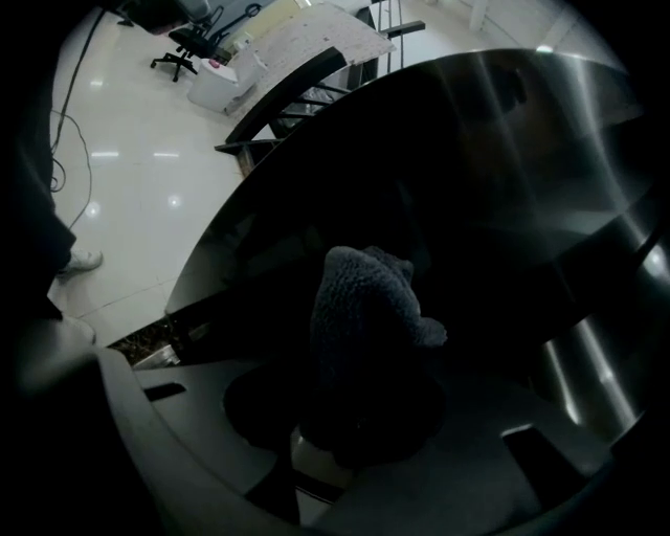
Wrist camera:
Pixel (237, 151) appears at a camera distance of 1.24 m.
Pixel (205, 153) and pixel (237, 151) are 0.33 m apart.
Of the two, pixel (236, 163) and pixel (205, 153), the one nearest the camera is pixel (205, 153).
